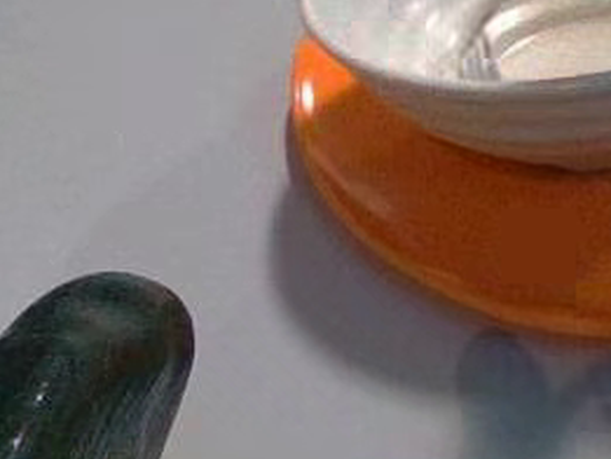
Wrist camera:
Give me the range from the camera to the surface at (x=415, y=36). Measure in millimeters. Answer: ~288 mm
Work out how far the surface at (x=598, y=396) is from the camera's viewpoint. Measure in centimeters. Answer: ~21.4 cm
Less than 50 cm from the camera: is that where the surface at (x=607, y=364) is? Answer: yes
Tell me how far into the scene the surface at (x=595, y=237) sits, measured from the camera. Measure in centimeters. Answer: ~24.2 cm
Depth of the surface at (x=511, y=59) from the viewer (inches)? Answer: ~11.6 in
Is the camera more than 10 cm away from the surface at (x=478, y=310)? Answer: yes
